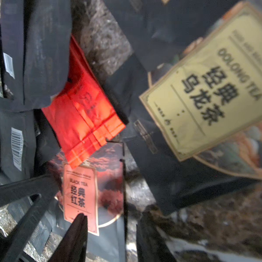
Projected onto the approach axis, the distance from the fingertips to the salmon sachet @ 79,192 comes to 3 centimetres.
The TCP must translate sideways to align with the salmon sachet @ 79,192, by 3 centimetres to the left.
